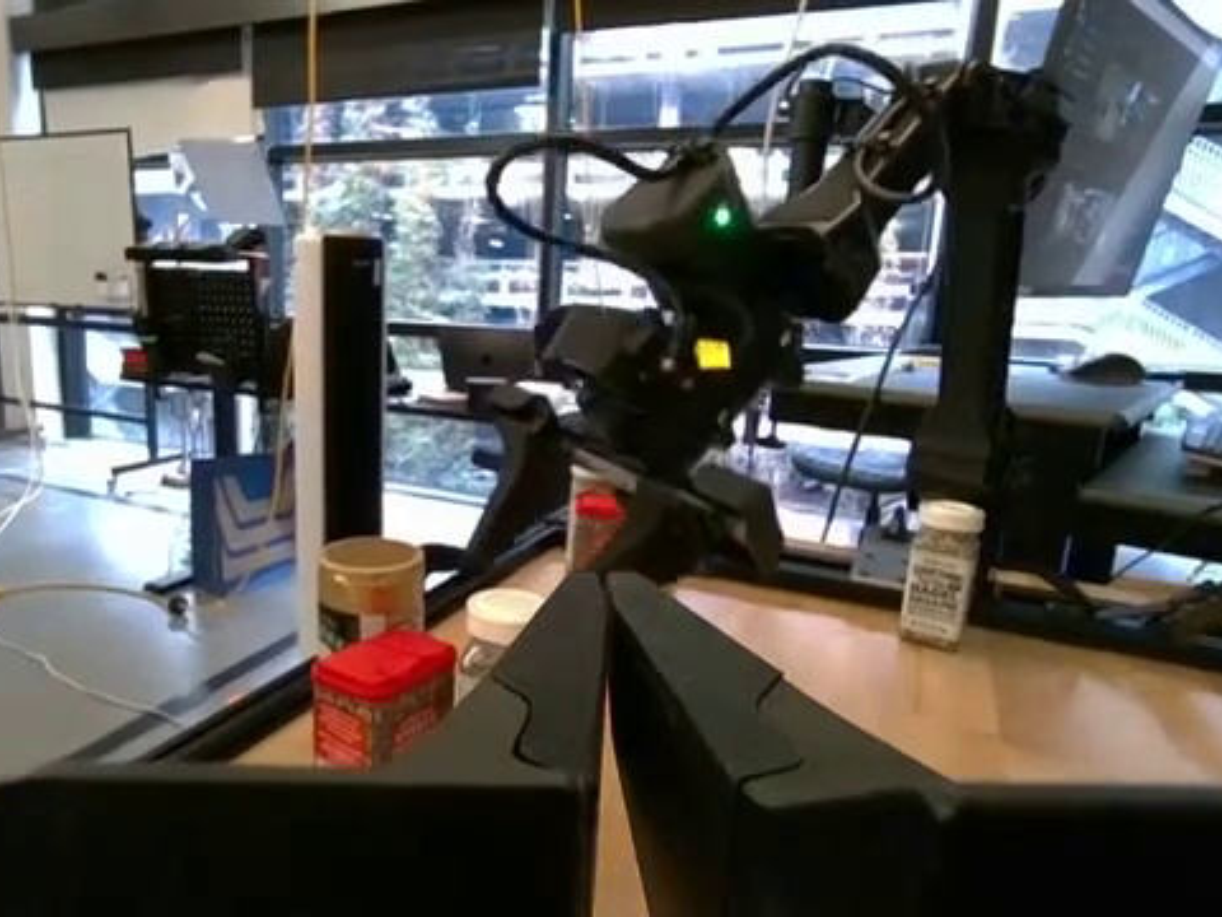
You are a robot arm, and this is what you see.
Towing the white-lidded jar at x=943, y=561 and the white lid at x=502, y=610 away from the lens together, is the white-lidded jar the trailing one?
No.
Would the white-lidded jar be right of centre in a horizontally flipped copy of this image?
No.
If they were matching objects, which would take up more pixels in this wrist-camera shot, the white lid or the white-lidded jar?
The white lid.
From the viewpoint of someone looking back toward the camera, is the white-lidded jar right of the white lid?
No.
